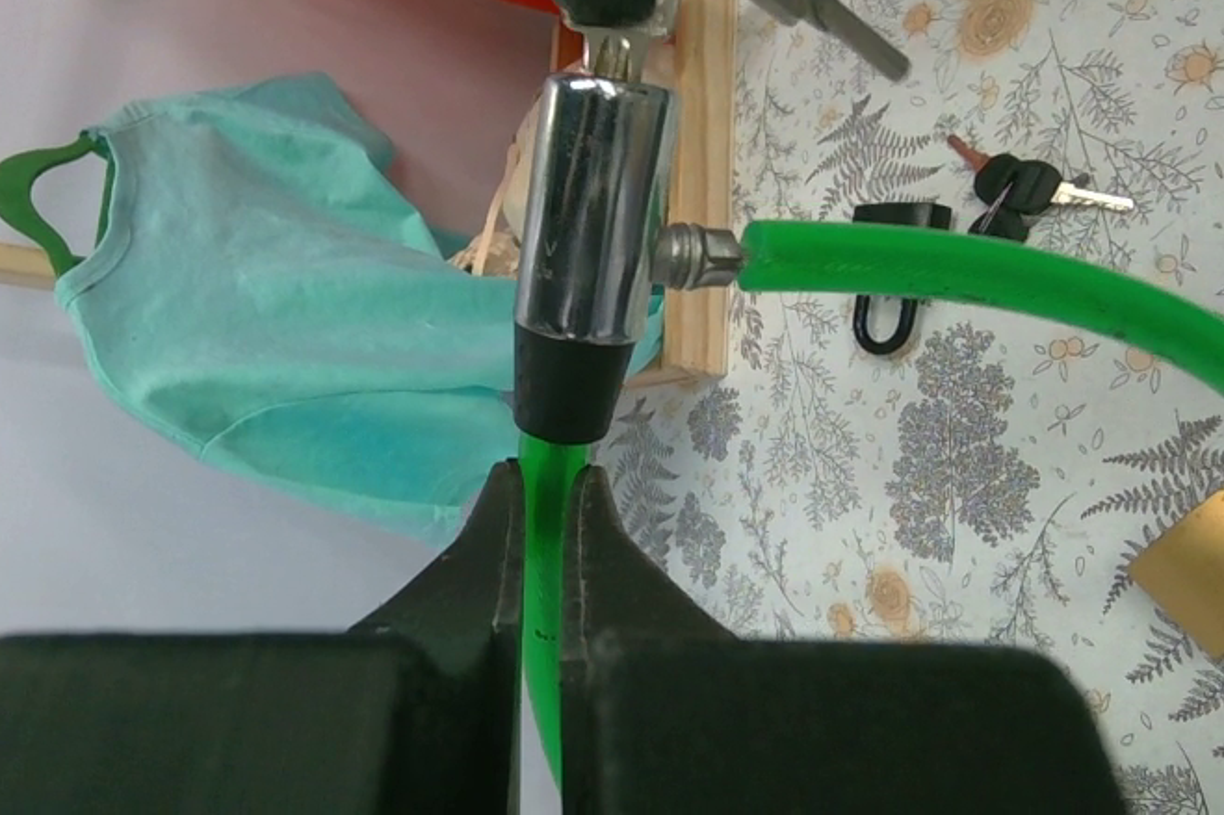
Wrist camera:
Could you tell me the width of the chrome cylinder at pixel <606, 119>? 2.1 centimetres
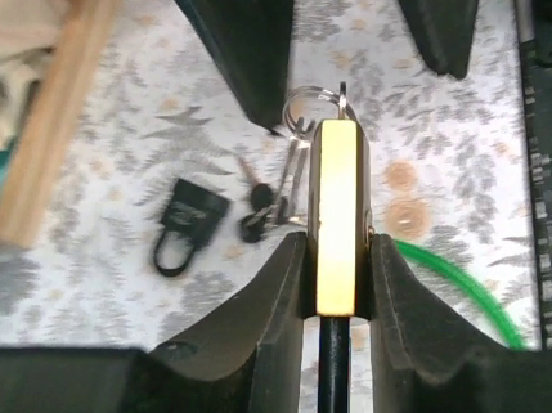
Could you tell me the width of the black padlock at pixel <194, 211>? 4.9 centimetres
